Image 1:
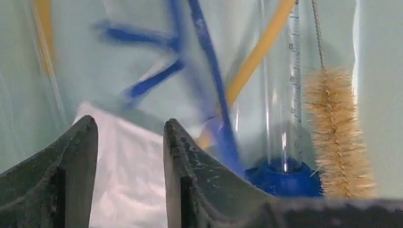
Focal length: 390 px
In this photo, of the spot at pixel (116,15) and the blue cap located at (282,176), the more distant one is the blue cap located at (282,176).
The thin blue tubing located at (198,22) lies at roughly 21.8 centimeters from the camera.
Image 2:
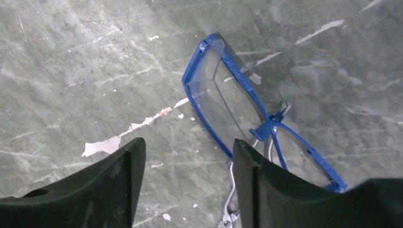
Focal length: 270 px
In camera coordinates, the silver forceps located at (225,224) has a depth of 22.8 centimeters.
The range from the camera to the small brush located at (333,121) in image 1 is 21.8 centimeters.
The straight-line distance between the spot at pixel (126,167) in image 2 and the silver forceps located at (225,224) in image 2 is 14.8 centimeters.
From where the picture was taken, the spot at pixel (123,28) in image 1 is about 20.7 centimeters away.
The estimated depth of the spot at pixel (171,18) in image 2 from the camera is 17.3 centimeters.
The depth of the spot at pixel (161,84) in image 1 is 22.6 centimeters.
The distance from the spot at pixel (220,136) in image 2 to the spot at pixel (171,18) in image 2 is 9.0 centimeters.
